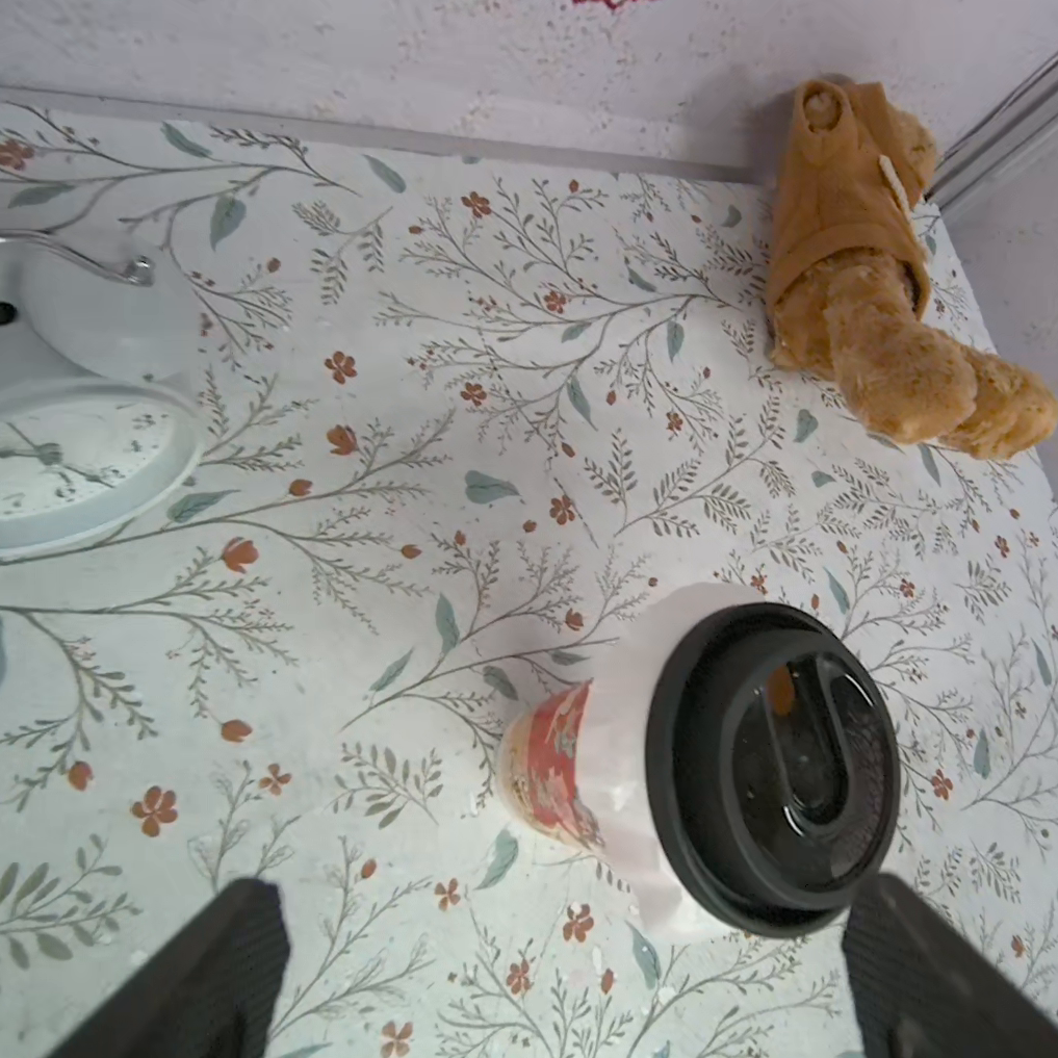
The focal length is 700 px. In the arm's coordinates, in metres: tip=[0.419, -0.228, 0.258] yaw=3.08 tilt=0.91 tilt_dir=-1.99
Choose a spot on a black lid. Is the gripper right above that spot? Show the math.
Black lid: at (772, 770)
Spot straight below the gripper: (349, 836)
Error right in the picture ~ 0.092 m
Error up in the picture ~ 0.020 m
Picture right, in the arm's axes = (cos(yaw), sin(yaw)) = (cos(3.08), sin(3.08)) = (-0.998, 0.062)
Picture up, in the arm's axes = (-sin(yaw), cos(yaw)) = (-0.062, -0.998)
Move = error right * picture right + error up * picture up = 0.092 * (-0.998, 0.062) + 0.020 * (-0.062, -0.998) = (-0.093, -0.014) m
Target = tip + move = (0.419, -0.228) + (-0.093, -0.014) = (0.326, -0.242) m
Length of the move = sqrt((-0.093)**2 + (-0.014)**2) = 0.094 m
Lined up (within 0.02 m)? 0.094 >= 0.02, so no
